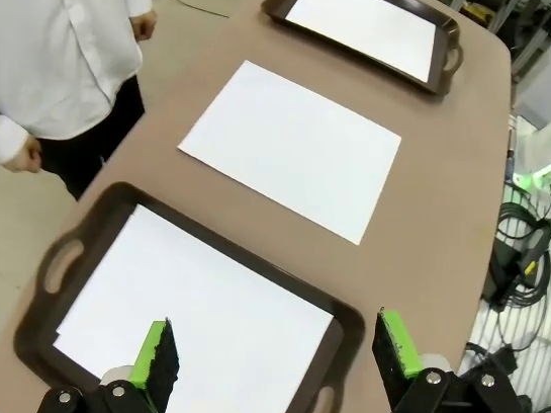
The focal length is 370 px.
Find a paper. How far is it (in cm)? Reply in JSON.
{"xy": [299, 149], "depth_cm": 54.5}
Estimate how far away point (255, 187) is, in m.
0.52
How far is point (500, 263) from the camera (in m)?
0.65
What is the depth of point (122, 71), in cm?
67.7
